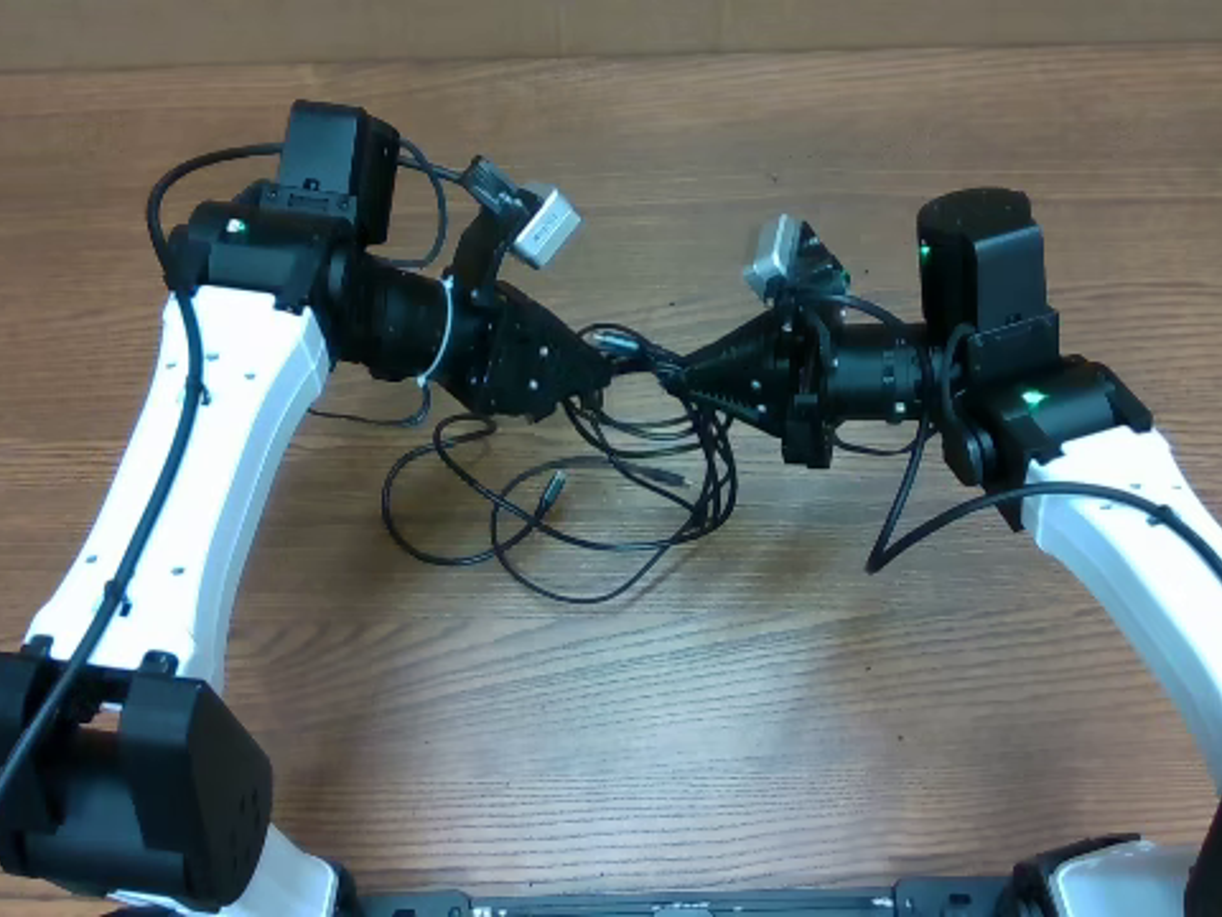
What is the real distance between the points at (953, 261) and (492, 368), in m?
0.25
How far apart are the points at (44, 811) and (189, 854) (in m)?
0.06
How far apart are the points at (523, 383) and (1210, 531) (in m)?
0.36
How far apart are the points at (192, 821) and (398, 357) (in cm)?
28.1
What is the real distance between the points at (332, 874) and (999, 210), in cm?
52.9
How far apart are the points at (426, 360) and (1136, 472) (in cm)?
36.4
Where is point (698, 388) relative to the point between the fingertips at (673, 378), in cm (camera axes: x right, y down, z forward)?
1.5, 0.7, -0.6
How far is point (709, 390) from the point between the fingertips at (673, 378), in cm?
2.4
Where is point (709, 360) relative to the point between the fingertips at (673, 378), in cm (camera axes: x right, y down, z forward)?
2.1, -1.0, -1.6
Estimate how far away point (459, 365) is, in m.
0.65
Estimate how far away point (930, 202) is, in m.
0.63
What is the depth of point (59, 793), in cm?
45.3
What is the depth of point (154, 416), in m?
0.48
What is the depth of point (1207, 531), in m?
0.50
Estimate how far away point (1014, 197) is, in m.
0.61
